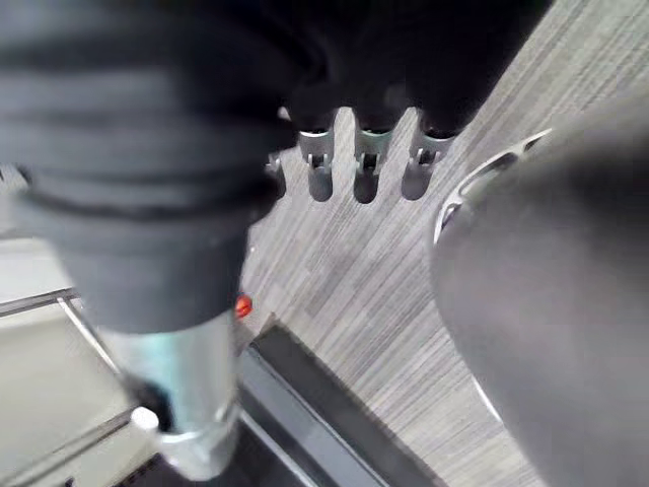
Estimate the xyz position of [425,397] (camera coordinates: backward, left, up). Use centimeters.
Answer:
(-66.2, -23.4, -30.4)

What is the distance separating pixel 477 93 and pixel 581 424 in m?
0.144

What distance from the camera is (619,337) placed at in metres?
0.118

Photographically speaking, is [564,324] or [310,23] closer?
[310,23]

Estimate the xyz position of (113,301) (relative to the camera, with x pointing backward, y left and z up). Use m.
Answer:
(-0.071, 0.047, -0.010)

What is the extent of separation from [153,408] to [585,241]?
0.181 m

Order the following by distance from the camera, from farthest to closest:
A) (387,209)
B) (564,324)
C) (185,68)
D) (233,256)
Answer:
(387,209) → (564,324) → (233,256) → (185,68)

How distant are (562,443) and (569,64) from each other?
545 millimetres

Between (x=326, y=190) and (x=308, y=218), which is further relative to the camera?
(x=308, y=218)

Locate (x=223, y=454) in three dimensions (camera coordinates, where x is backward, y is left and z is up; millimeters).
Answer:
(-130, 40, -84)

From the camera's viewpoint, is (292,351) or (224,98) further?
(292,351)

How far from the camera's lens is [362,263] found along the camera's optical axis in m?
0.670

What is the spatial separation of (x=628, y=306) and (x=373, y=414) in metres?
0.712

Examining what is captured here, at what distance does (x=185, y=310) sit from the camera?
0.075 metres

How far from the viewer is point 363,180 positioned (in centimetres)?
15.5

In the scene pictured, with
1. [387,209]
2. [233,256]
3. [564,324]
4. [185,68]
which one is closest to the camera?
[185,68]

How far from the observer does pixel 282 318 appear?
0.806 meters

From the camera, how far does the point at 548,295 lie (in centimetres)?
14.6

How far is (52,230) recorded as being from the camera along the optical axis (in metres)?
0.053

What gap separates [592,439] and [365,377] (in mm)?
634

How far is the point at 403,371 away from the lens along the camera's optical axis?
0.677 meters

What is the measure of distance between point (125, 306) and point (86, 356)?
106.7 cm

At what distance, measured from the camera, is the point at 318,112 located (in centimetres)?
8.5
